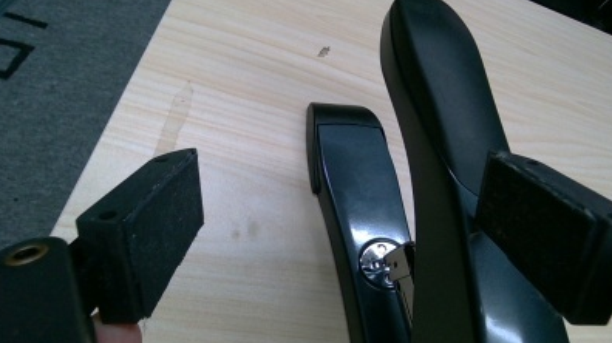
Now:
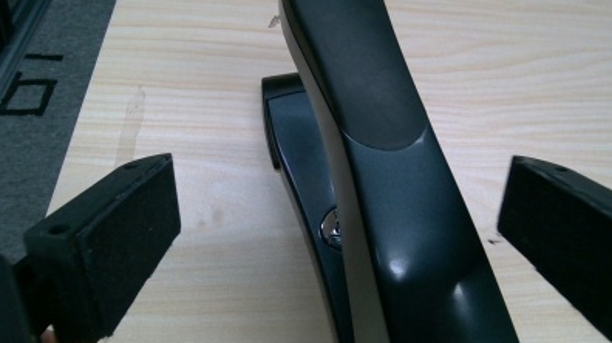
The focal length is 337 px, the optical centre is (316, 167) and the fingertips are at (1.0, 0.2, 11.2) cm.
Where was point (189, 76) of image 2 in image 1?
[239, 83]
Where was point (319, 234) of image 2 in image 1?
[357, 266]
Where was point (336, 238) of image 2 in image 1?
[370, 274]
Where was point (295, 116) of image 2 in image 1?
[342, 147]
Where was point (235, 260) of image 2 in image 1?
[266, 278]
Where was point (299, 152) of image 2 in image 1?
[340, 181]
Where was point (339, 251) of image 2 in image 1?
[378, 287]
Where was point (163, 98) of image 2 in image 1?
[210, 98]
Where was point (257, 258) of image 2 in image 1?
[287, 280]
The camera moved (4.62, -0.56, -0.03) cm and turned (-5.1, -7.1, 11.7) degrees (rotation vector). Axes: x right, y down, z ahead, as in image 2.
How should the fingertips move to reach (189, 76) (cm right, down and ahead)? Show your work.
In image 1: (239, 83)
Lens distortion: small
With the camera's turn undone = (239, 83) rotated by (5.1, 7.1, -11.7) degrees = (262, 66)
Parallax in x = 262 − 189 = 73 px
Pixels from centre = 262 − 316 = -54 px
Depth = (focal length × move right − pixels from centre × move ahead) ÷ parallax = (337 × 4.62 − (-54) × (-0.03)) ÷ 73 = (1556.94 − 1.62) ÷ 73 = 1555.32 ÷ 73 = 21.3 cm
Right of the camera = (x − centre x) × depth ÷ focal length = (189 − 316) × 21.3 ÷ 337 = -8.0 cm
Down from the camera = (y − centre y) × depth ÷ focal length = (76 − 167) × 21.3 ÷ 337 = -5.8 cm
Offset = (right, down, depth) − fingertips = (-8.0, -5.8, 21.3) − (1.0, 0.2, 11.2) = (-9.0, -6.0, 10.1) cm
Would the fingertips close on that exact spot? no
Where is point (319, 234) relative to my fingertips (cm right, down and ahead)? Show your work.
In image 1: (357, 266)
Lens distortion: small
With the camera's turn undone = (357, 266) rotated by (5.1, 7.1, -11.7) degrees = (415, 222)
Parallax in x = 415 − 319 = 96 px
Pixels from centre = 415 − 316 = 99 px
Depth = (focal length × move right − pixels from centre × move ahead) ÷ parallax = (337 × 4.62 − 99 × (-0.03)) ÷ 96 = (1556.94 − (-2.97)) ÷ 96 = 1559.91 ÷ 96 = 16.2 cm
Right of the camera = (x − centre x) × depth ÷ focal length = (319 − 316) × 16.2 ÷ 337 = 0.1 cm
Down from the camera = (y − centre y) × depth ÷ focal length = (234 − 167) × 16.2 ÷ 337 = 3.2 cm
Offset = (right, down, depth) − fingertips = (0.1, 3.2, 16.2) − (1.0, 0.2, 11.2) = (-0.9, 3.0, 5.0) cm
Would the fingertips close on that exact spot? no
